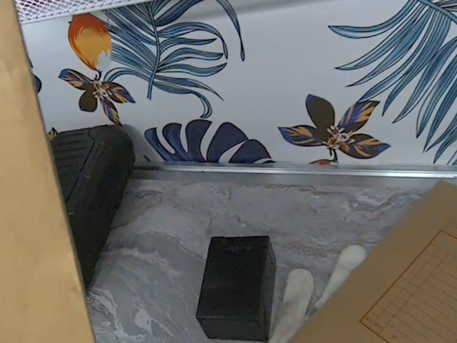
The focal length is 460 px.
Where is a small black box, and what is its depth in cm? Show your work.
Position in the image: (234, 306)
Edges: (231, 339), (241, 236)
Size in the image = √((241 - 231)² + (339 - 236)²) = 103 px
True size ≈ 10.8 cm
Depth = focal length × true size / size in the image = 460 × 10.8 / 103 = 48.2 cm
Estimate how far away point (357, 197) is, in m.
0.581
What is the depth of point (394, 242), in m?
0.512
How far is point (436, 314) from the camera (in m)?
0.448
